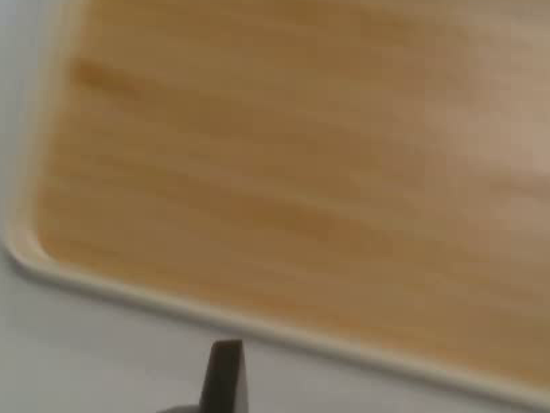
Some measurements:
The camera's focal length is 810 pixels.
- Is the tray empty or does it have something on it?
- The part of the tray in view is empty.
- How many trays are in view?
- There is one tray in view.
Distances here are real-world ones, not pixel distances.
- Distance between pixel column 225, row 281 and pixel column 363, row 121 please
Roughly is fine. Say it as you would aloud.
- Ten centimetres
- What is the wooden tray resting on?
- The wooden tray is resting on a light grey surface.
